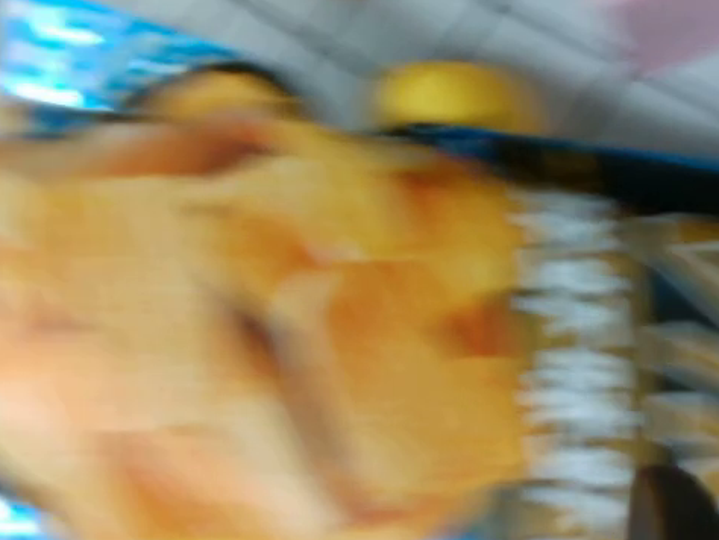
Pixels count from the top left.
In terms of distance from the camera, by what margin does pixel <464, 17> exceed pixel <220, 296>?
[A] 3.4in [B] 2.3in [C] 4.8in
A
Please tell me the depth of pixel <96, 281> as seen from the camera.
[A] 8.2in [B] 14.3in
A
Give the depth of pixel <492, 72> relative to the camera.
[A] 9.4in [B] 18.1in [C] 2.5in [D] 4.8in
A
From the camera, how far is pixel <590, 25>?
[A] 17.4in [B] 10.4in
B
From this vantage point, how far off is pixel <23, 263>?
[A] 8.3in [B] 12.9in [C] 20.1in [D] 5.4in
A
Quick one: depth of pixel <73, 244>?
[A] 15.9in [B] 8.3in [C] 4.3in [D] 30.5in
B
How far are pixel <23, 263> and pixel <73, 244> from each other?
0.5in
